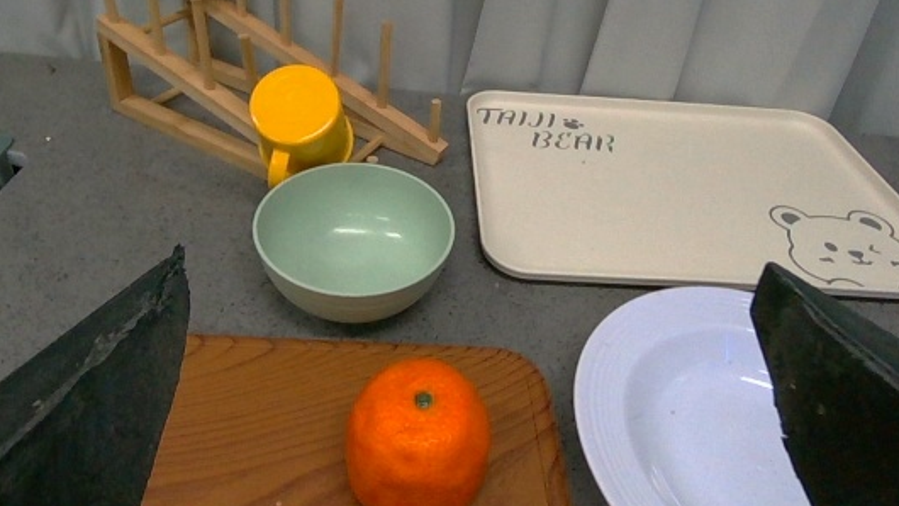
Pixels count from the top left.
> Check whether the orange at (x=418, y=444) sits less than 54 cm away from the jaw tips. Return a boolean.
true
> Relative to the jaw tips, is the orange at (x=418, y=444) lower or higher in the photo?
lower
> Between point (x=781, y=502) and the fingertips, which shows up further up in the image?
the fingertips
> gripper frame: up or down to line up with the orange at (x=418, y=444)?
down
